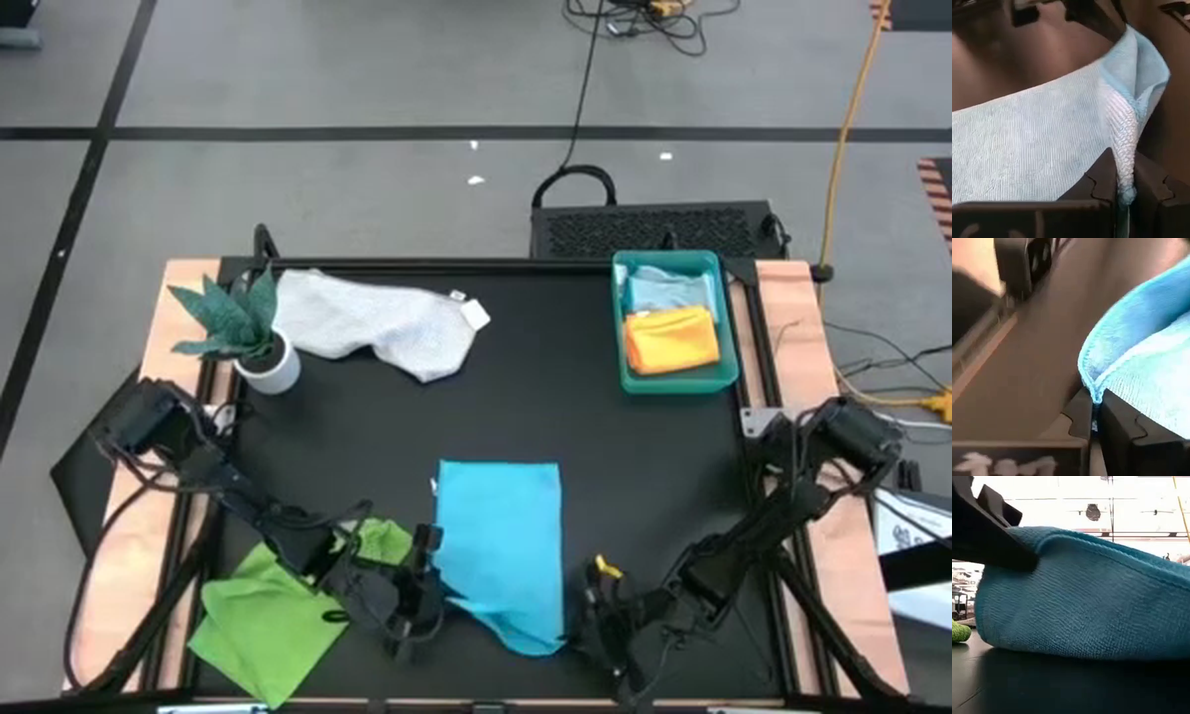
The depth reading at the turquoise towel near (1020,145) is 7.5 in.
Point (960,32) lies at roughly 16.7 in from the camera.
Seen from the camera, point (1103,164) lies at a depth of 3.3 in.
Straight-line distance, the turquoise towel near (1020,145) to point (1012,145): 0.3 in.
